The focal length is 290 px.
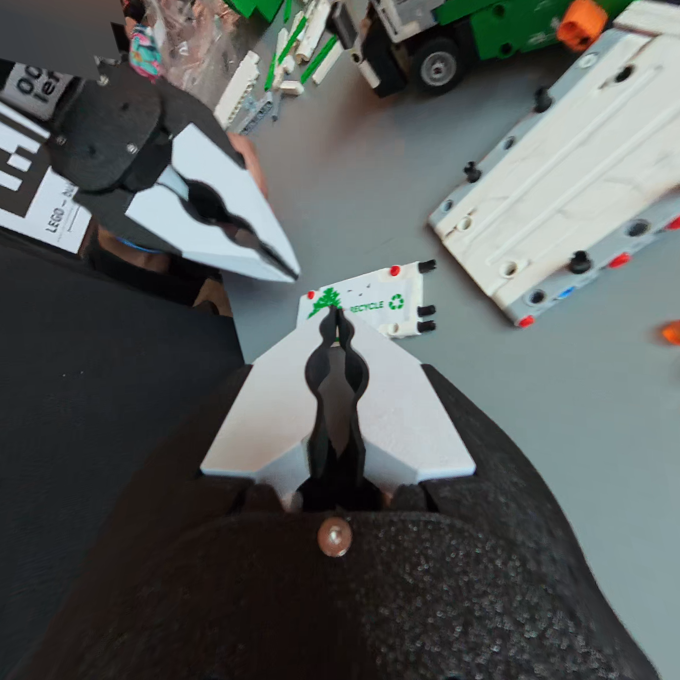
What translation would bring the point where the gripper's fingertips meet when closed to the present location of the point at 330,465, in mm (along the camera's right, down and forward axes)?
(-5, 86, 8)

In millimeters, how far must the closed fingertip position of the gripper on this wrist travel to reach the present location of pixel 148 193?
129

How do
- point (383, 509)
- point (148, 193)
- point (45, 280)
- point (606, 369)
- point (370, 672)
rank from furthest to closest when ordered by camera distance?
point (45, 280), point (148, 193), point (383, 509), point (606, 369), point (370, 672)

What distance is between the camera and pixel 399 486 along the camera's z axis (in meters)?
0.06

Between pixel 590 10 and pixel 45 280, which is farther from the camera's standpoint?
pixel 45 280

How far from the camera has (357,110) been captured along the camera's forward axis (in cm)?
22.1

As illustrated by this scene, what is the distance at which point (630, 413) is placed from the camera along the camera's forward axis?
0.299ft

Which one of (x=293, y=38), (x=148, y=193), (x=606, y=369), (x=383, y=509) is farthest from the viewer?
(x=293, y=38)

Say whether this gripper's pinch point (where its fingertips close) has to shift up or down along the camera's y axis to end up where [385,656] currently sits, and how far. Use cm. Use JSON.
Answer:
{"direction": "down", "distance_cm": 5.7}

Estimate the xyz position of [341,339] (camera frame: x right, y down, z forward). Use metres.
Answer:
(0.001, 0.000, 0.127)

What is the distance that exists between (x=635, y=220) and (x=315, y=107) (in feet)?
0.90

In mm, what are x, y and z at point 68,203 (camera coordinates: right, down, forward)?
(-448, -225, 471)

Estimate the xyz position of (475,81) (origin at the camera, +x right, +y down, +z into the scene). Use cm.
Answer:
(7.5, -14.2, 15.7)

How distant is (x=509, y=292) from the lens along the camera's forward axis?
0.12m

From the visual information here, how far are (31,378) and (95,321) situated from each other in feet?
0.18

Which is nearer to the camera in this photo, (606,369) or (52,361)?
(606,369)

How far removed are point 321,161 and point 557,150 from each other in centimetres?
17.9

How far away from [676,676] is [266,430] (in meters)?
0.13

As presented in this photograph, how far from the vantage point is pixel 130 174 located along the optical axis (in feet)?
0.53

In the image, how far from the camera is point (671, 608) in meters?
0.08

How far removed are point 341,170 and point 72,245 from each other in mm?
504

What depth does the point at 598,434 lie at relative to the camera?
95 mm

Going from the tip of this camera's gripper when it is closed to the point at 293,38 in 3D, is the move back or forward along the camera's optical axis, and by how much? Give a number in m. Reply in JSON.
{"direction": "forward", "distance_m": 0.157}

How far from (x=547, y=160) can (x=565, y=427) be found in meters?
0.10

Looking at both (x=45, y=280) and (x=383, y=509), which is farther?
(x=45, y=280)

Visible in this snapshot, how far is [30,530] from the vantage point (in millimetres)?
130

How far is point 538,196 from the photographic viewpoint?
11.3 cm
